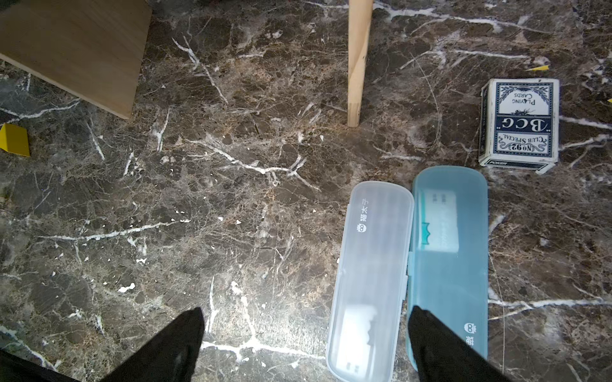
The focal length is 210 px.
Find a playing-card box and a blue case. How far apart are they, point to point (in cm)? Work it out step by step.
Playing-card box: at (520, 125), depth ≈ 23.8 cm
Blue case: at (453, 251), depth ≈ 23.9 cm
Offset in the image plane ≈ 15.1 cm
Depth offset = 23.9 − 23.8 = 0.1 cm
Distance = √(offset in the image plane² + depth offset²) = √(15.1² + 0.1²) = 15.1 cm
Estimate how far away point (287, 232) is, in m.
0.294
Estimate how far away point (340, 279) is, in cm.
26.0
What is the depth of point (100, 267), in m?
0.347
